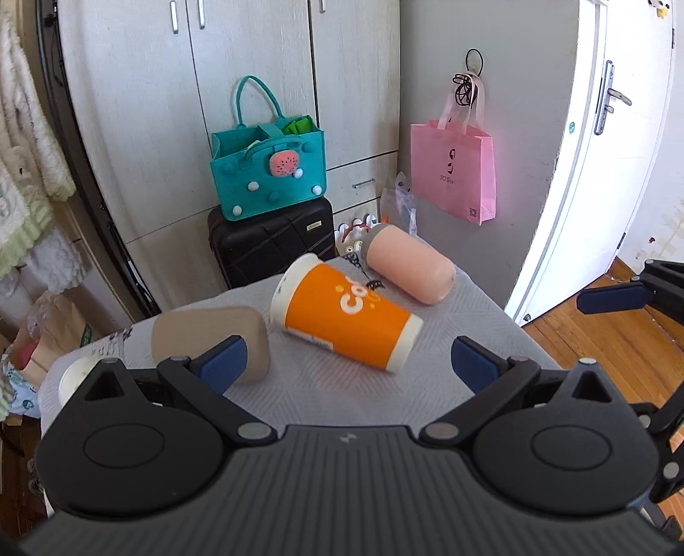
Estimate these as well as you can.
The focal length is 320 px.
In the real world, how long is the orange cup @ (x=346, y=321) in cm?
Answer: Approximately 13.9 centimetres
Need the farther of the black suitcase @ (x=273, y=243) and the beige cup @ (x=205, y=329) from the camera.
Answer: The black suitcase
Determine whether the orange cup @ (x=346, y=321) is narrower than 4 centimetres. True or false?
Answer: False
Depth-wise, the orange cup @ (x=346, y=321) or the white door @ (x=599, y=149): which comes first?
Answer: The orange cup
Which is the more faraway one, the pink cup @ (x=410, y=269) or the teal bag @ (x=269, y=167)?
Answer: The teal bag
